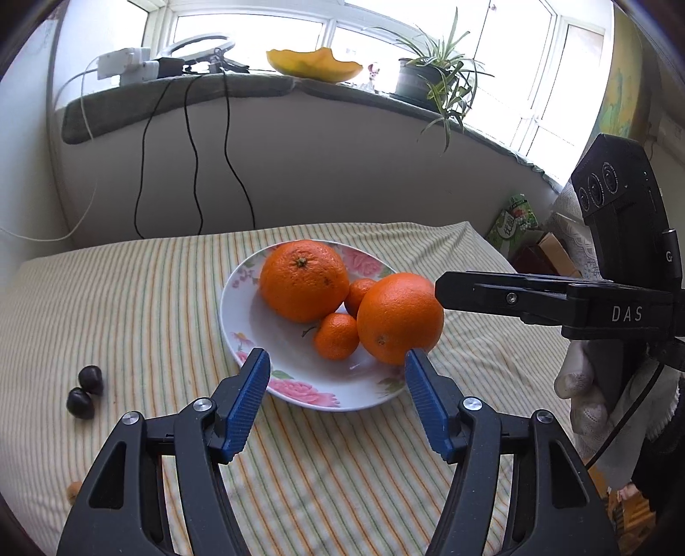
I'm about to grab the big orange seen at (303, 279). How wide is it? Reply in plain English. Something like 70 mm.
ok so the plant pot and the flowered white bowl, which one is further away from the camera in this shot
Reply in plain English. The plant pot is the more distant one.
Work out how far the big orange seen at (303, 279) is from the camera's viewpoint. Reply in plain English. The depth is 197 mm.
